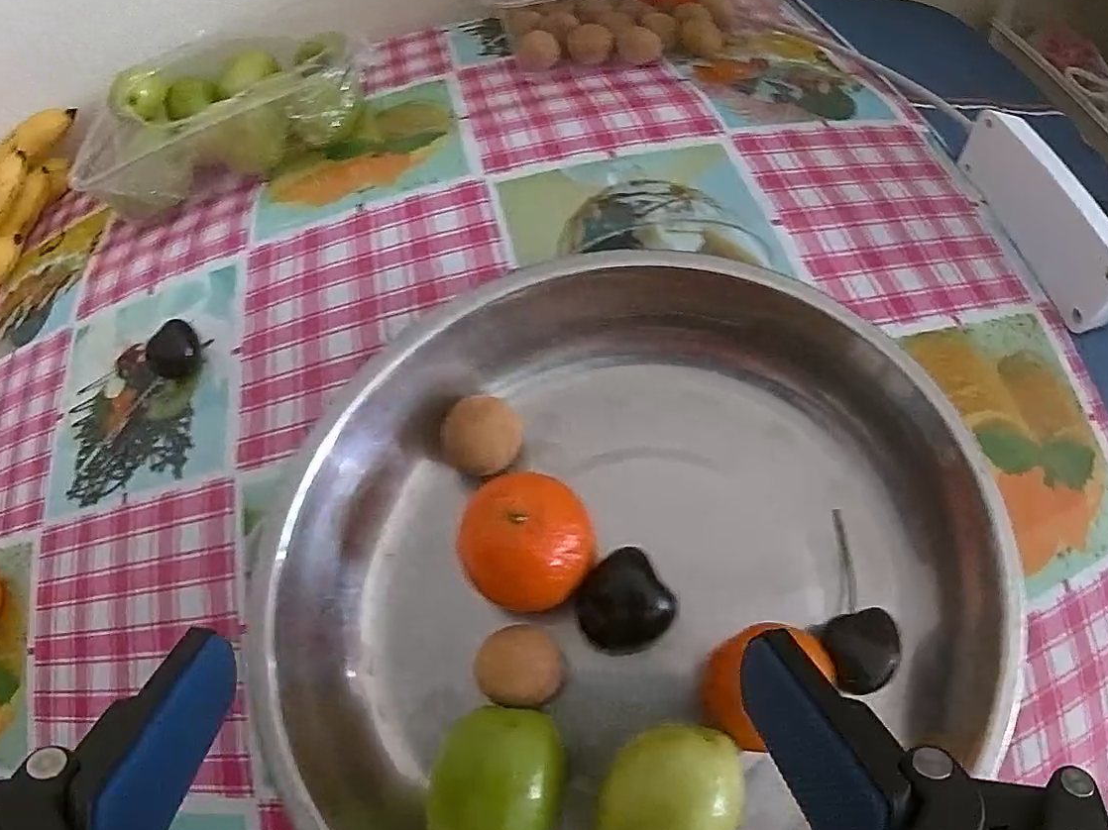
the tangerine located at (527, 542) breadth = 38 mm
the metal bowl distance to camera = 203 mm
